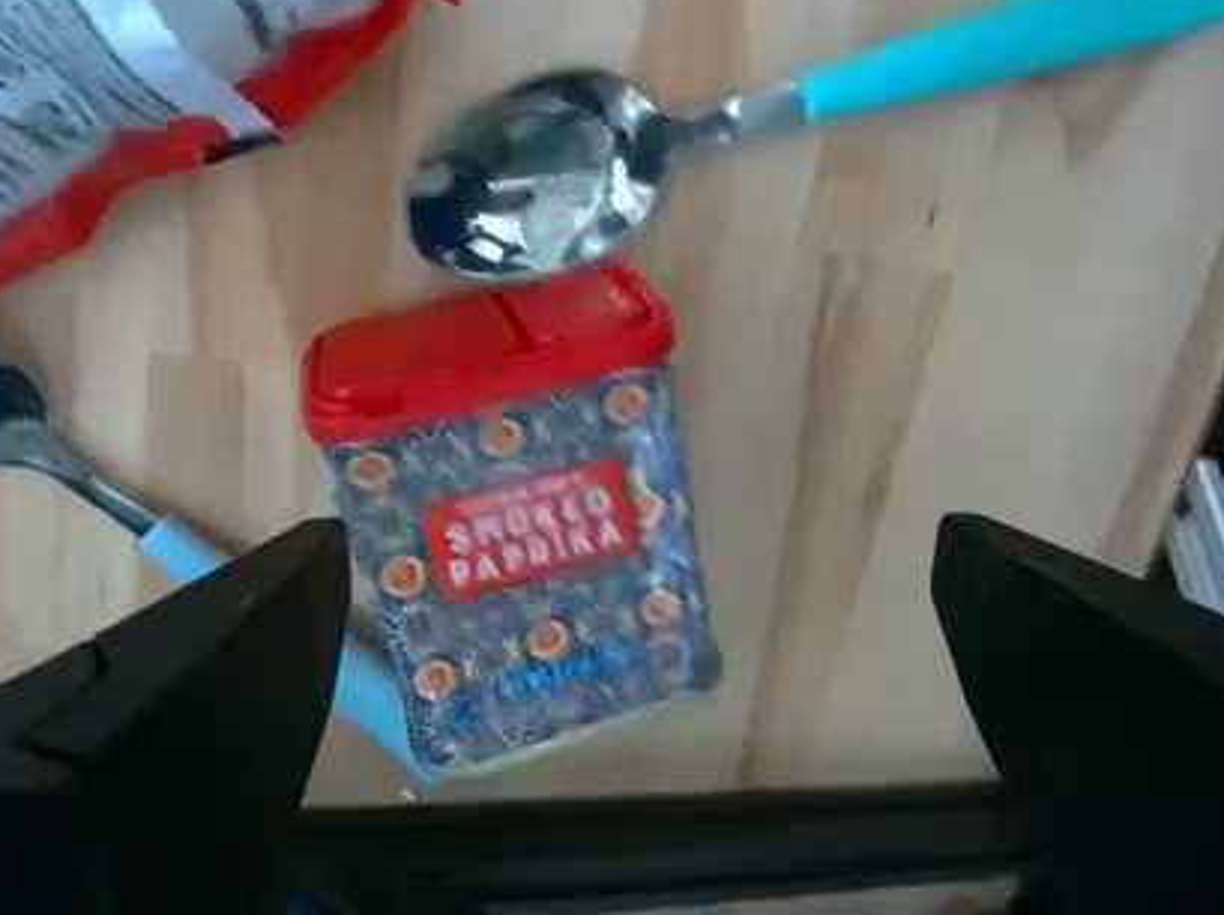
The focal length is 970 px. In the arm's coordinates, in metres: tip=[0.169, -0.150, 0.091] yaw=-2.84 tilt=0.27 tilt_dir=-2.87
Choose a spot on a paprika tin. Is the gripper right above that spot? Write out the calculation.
Paprika tin: at (519, 524)
Spot straight below the gripper: (529, 386)
Offset right in the image ≈ -0.002 m
Offset up in the image ≈ -0.024 m
Image right, in the arm's axes = (cos(yaw), sin(yaw)) = (cos(-2.84), sin(-2.84)) = (-0.955, -0.297)
Image up, in the arm's axes = (-sin(yaw), cos(yaw)) = (0.297, -0.955)
Move = offset right × image right + offset up × image up = -0.002 × (-0.955, -0.297) + (-0.024) × (0.297, -0.955) = (-0.005, 0.024) m
Goal = tip + move = (0.169, -0.150) + (-0.005, 0.024) = (0.164, -0.126) m
Length of the move = √((-0.005)² + 0.024²) = 0.025 m
Lined up (within 0.02 m)? 0.025 ≥ 0.02, so no
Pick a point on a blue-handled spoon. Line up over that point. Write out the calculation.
Blue-handled spoon: at (791, 94)
Spot straight below the gripper: (529, 386)
Offset right in the image ≈ 0.065 m
Offset up in the image ≈ 0.043 m
Image right, in the arm's axes = (cos(yaw), sin(yaw)) = (cos(-2.84), sin(-2.84)) = (-0.955, -0.297)
Image up, in the arm's axes = (-sin(yaw), cos(yaw)) = (0.297, -0.955)
Move = offset right × image right + offset up × image up = 0.065 × (-0.955, -0.297) + 0.043 × (0.297, -0.955) = (-0.049, -0.060) m
Goal = tip + move = (0.169, -0.150) + (-0.049, -0.060) = (0.120, -0.210) m
Length of the move = √((-0.049)² + (-0.060)²) = 0.077 m
Lined up before moving (within 0.02 m)? 0.077 ≥ 0.02, so no
